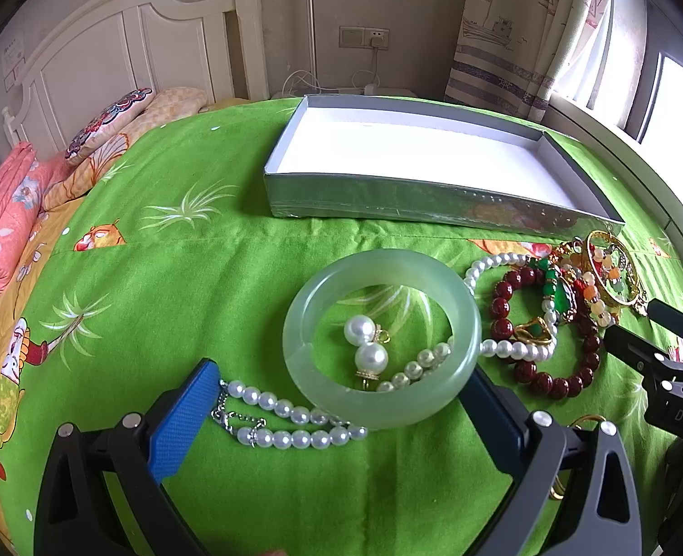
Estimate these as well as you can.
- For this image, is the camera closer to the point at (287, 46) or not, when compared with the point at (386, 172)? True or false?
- False.
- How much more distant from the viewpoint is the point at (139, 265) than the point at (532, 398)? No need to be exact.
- ~5 centimeters.
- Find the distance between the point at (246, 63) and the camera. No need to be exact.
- ~70 centimeters.
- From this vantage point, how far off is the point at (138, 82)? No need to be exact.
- ~64 centimeters.
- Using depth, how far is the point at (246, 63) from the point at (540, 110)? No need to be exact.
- ~89 centimeters.
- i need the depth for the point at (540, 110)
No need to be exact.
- ~42 centimeters.
